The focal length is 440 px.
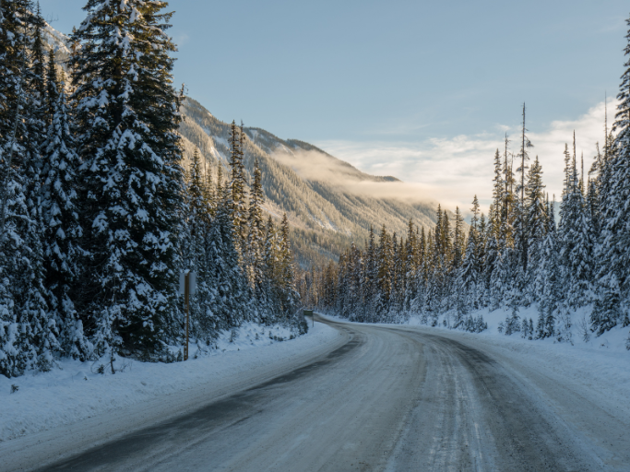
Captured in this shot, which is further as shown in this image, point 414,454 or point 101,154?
point 101,154

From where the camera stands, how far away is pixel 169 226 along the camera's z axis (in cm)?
1633

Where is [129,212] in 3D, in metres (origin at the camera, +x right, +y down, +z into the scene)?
(-6.11, -0.78, 15.26)

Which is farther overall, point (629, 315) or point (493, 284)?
point (493, 284)

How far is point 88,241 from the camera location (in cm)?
1572

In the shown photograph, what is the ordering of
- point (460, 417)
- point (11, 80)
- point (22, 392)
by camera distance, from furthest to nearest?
1. point (11, 80)
2. point (22, 392)
3. point (460, 417)

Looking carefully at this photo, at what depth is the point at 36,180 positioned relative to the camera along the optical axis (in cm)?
1468

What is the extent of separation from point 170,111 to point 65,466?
557 inches

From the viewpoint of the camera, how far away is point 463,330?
36.9 metres

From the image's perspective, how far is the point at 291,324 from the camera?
3825 centimetres

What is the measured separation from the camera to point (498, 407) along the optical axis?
8.06 m

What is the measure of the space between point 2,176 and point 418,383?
12.7m

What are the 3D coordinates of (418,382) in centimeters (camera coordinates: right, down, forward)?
(262, 370, 1105)

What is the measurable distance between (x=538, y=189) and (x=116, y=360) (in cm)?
4212

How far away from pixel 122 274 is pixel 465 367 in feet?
36.8

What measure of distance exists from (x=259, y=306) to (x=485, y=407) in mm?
34699

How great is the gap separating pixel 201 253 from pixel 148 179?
38.5ft

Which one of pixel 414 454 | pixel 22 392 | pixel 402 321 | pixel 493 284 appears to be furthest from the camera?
pixel 402 321

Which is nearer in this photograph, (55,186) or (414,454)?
(414,454)

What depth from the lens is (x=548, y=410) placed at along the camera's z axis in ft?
25.6

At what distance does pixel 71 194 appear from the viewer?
15254 mm

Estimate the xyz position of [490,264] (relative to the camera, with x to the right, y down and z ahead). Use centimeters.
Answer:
(2005, 323, 4935)

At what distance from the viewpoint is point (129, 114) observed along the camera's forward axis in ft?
51.7
